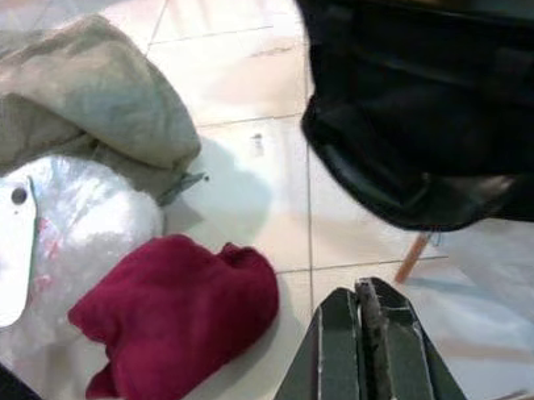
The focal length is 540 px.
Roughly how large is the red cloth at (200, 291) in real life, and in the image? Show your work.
Physical span ≈ 32.2 cm
Opposite edges: (108, 363), (254, 250)
Span in the image = √((254 − 108)² + (363 − 250)²) = 185 px
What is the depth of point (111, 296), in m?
0.848
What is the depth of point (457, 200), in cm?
55.0
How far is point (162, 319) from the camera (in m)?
0.844
